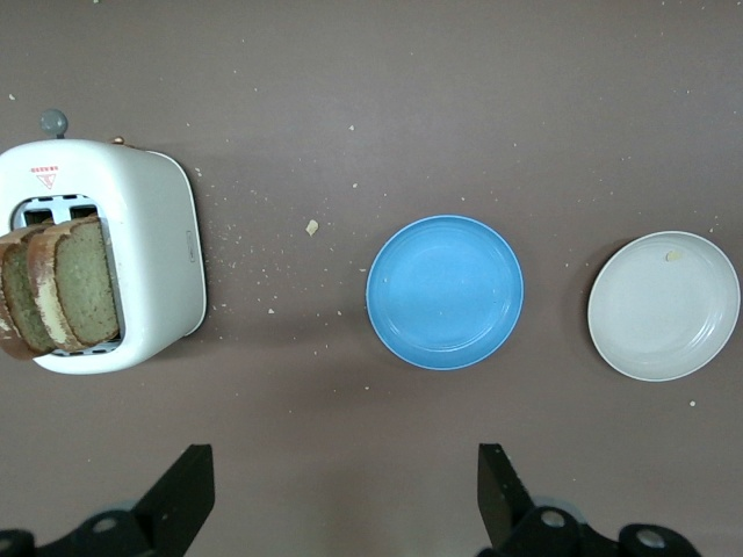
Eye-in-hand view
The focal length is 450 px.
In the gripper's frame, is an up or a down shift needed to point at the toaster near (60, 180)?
Up.
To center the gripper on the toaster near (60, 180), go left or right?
Left.
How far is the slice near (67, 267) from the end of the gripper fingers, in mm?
313 mm.
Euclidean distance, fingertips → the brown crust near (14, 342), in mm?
335 mm.
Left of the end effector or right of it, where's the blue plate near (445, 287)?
Right.
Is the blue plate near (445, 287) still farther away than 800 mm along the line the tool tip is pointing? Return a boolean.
False
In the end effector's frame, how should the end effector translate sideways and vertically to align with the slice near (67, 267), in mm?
Left: 236 mm, up: 58 mm.
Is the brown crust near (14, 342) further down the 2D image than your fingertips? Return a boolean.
False.
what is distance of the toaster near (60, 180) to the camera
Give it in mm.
399 mm.
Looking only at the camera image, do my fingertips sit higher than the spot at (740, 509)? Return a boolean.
True.
